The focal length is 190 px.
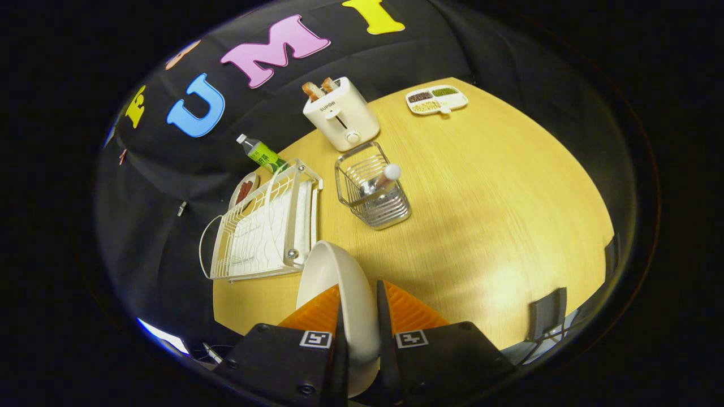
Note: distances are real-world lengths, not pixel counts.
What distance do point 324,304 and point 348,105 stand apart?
379 millimetres

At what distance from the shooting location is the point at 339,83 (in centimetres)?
35.8

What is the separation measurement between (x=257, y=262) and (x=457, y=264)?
0.44m

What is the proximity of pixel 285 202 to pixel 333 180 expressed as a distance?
0.15 m

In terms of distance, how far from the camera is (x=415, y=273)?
0.720 ft

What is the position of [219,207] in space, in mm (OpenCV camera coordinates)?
(-929, -23, 907)

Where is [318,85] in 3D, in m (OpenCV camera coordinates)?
(-0.178, -0.532, 0.517)

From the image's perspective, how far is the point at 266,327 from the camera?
0.202ft

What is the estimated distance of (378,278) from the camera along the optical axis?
0.24 metres

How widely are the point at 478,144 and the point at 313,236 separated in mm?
349

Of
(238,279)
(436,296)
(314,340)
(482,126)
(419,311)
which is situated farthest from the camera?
(238,279)

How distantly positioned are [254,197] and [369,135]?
35.5 cm

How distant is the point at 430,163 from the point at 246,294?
56.2cm

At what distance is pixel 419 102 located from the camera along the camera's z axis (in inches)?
15.14

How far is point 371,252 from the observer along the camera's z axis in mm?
267

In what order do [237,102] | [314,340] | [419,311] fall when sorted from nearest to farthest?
1. [314,340]
2. [419,311]
3. [237,102]

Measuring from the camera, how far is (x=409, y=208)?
25.0cm

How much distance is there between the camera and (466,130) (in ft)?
0.96

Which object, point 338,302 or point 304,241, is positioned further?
point 304,241

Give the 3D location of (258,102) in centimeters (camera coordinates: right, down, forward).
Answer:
(-42.1, -48.5, 50.7)

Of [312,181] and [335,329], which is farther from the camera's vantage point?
[312,181]

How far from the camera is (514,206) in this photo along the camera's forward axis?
191mm

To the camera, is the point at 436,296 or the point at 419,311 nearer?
the point at 419,311
